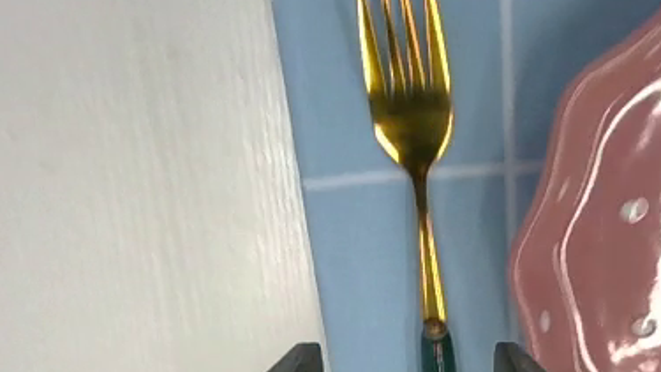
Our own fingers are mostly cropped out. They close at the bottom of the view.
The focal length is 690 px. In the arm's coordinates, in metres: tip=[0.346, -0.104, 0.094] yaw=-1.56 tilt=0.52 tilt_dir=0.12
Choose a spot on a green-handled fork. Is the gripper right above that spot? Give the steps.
Green-handled fork: pixel (411, 110)
Spot straight below the gripper: (421, 245)
Error right in the picture ≈ -0.004 m
Error up in the picture ≈ 0.043 m
Picture right, in the arm's axes = (cos(yaw), sin(yaw)) = (cos(-1.56), sin(-1.56)) = (0.011, -1.000)
Picture up, in the arm's axes = (-sin(yaw), cos(yaw)) = (1.000, 0.011)
Move = error right × picture right + error up × picture up = -0.004 × (0.011, -1.000) + 0.043 × (1.000, 0.011) = (0.043, 0.004) m
New position = tip + move = (0.346, -0.104) + (0.043, 0.004) = (0.389, -0.100) m
Length of the move = √(0.043² + 0.004²) = 0.043 m
Lined up (within 0.02 m)? 0.043 ≥ 0.02, so no
